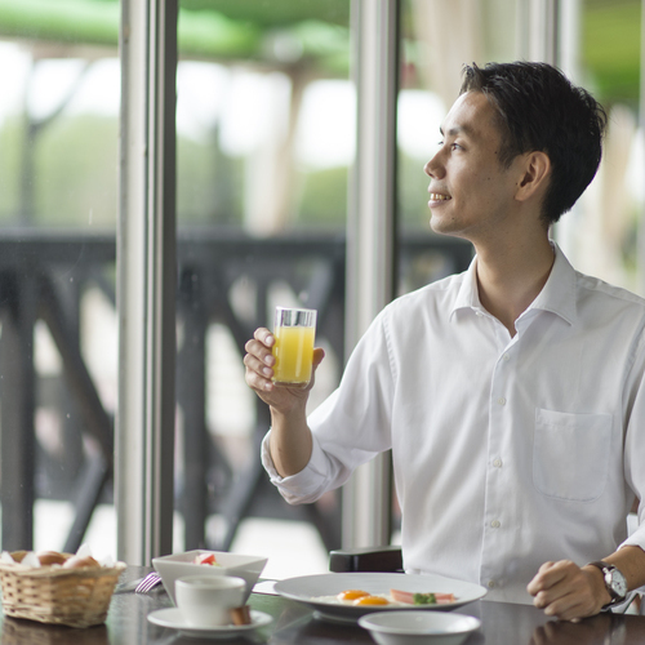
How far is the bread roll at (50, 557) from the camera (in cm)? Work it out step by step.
Edge pixels: (37, 558), (68, 557)
Actual span ~ 4.2 cm
Apparent span = sqrt((68 - 37)**2 + (558 - 557)**2) = 31 px
Focal length ~ 2580 px
Depth = focal length * actual span / apparent span = 2580 * 4.2 / 31 = 349.5 cm
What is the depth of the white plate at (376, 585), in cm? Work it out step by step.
Edge pixels: (275, 591), (486, 591)
Actual span ~ 29.4 cm
Apparent span = 486 - 275 = 211 px
Depth = focal length * actual span / apparent span = 2580 * 29.4 / 211 = 359.5 cm
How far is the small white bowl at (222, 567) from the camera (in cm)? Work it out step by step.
Edge pixels: (152, 565), (267, 561)
Actual span ~ 15.6 cm
Apparent span = sqrt((267 - 152)**2 + (565 - 561)**2) = 115 px
Depth = focal length * actual span / apparent span = 2580 * 15.6 / 115 = 350.0 cm
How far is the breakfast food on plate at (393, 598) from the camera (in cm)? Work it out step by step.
Edge pixels: (312, 597), (456, 597)
Actual span ~ 19.7 cm
Apparent span = 456 - 312 = 144 px
Depth = focal length * actual span / apparent span = 2580 * 19.7 / 144 = 353.0 cm
